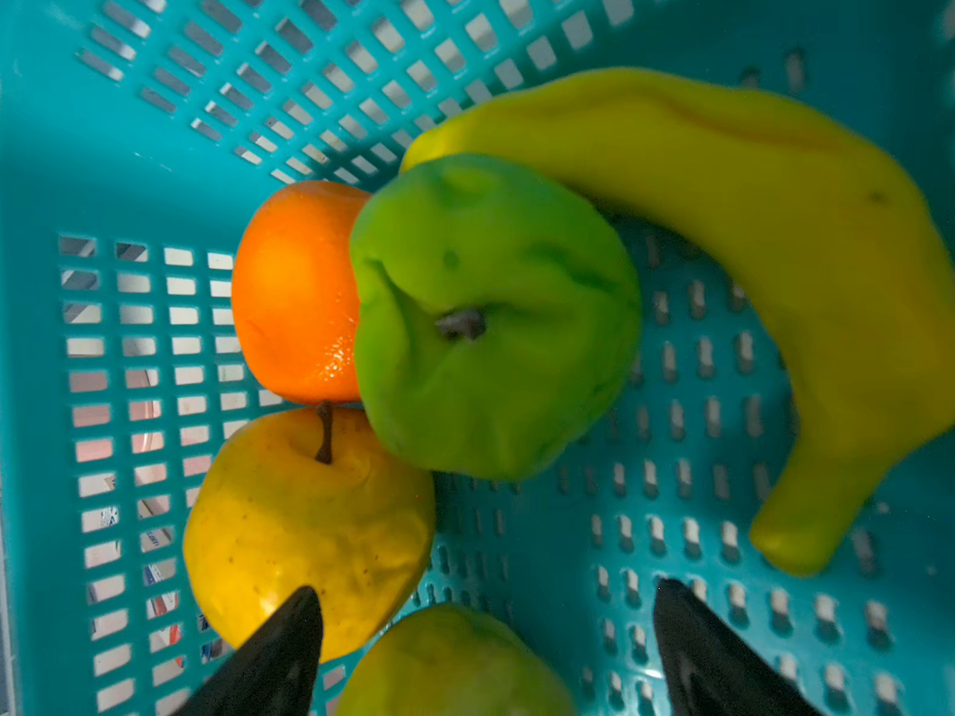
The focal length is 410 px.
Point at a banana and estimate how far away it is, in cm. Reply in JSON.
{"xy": [734, 166], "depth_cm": 7.8}
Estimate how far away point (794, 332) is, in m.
0.08
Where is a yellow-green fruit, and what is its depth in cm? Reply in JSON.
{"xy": [294, 522], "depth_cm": 10.4}
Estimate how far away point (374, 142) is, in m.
0.14
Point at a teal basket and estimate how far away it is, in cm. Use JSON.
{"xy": [158, 109], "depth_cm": 12.8}
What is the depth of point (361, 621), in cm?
11.2
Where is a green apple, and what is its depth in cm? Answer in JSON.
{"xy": [498, 329], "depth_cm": 7.4}
